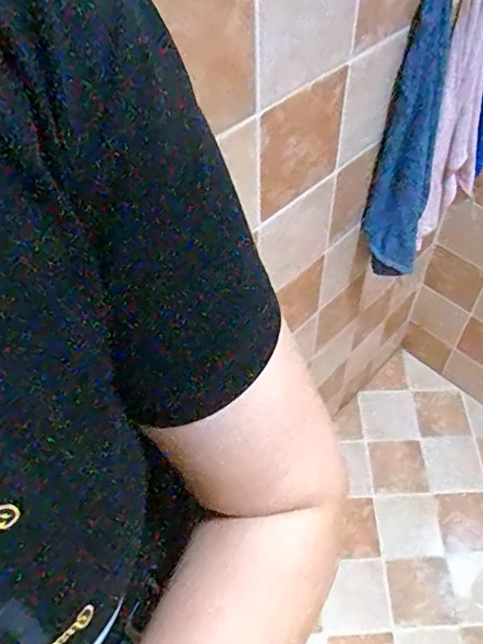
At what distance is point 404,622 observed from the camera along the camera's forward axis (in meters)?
1.222

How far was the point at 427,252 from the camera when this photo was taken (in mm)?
1278

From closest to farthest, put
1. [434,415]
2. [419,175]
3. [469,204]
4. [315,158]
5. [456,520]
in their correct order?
[315,158], [419,175], [469,204], [456,520], [434,415]

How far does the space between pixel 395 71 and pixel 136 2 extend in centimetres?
62.2

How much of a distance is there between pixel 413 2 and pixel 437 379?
1218 millimetres

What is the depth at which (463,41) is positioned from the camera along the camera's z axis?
0.762 metres

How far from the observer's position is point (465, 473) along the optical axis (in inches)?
55.47

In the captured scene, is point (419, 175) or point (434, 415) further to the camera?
point (434, 415)

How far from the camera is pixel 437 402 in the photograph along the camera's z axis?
5.104ft

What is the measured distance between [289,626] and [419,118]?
69.0 cm

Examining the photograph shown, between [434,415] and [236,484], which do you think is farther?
[434,415]

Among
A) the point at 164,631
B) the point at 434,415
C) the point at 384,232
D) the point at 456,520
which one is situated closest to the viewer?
the point at 164,631

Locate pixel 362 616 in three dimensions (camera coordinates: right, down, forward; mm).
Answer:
(281, 679, 1227)

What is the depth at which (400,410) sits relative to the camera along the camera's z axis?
5.087ft

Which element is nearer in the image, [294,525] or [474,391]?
[294,525]

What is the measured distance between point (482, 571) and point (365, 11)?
1.270 m

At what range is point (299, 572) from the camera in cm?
26.1

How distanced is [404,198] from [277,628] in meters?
0.709

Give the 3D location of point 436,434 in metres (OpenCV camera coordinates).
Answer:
(0.546, 0.313, 1.471)

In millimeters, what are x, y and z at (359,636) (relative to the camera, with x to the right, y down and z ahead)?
(268, 709, 1203)

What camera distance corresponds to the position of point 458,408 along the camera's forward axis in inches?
60.12

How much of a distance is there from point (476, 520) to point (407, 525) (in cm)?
20.3

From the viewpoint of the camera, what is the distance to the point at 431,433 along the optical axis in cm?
147.7
